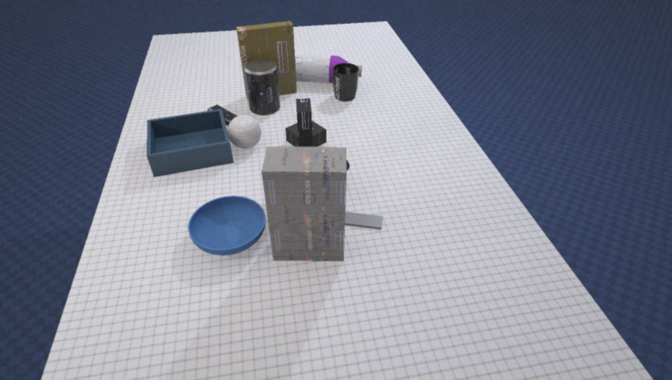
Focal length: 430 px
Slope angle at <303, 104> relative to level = 0°
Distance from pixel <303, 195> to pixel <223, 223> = 0.217 metres
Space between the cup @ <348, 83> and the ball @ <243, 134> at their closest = 0.238 metres
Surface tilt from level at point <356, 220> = 2°
